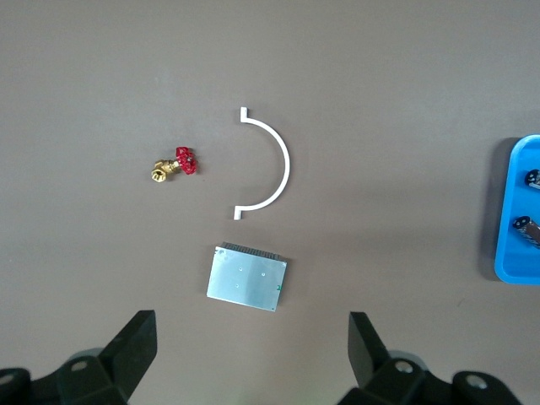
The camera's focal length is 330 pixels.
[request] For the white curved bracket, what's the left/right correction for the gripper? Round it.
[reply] 5 centimetres to the left
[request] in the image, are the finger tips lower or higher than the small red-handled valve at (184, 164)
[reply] lower
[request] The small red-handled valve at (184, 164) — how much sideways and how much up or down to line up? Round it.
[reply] 14 centimetres to the left, then 10 centimetres up
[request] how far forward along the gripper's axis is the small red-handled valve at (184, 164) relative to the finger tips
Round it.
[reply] 41 centimetres
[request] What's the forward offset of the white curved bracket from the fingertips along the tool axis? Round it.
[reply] 43 centimetres
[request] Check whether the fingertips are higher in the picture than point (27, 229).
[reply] no
